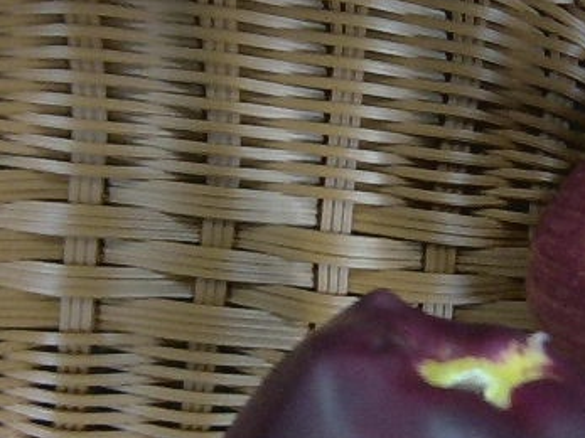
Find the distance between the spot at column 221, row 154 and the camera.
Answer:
20.4 cm
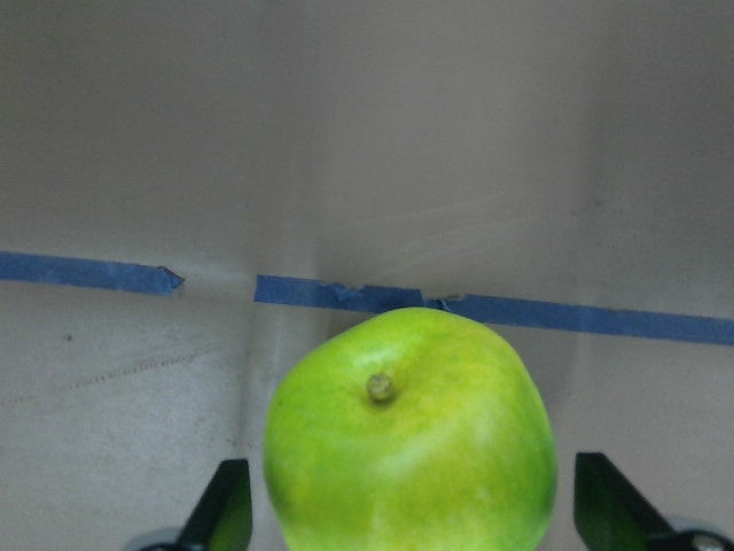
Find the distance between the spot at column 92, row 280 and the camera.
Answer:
18.7 cm
